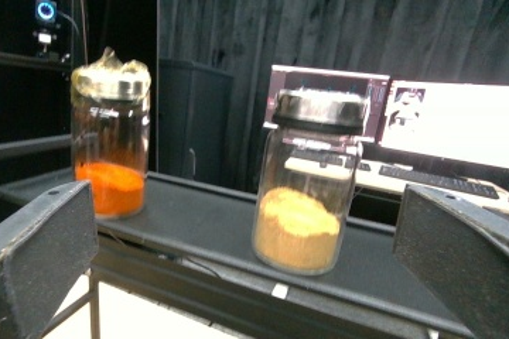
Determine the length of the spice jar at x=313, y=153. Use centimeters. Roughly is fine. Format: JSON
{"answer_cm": 11}

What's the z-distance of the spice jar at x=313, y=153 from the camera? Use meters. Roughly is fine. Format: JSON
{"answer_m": 0.17}

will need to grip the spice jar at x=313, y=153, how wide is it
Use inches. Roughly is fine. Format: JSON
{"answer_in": 2}

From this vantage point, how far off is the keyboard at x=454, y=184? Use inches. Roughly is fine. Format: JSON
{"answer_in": 57}

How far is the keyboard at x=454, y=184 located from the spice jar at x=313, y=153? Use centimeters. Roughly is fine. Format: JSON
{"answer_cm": 169}

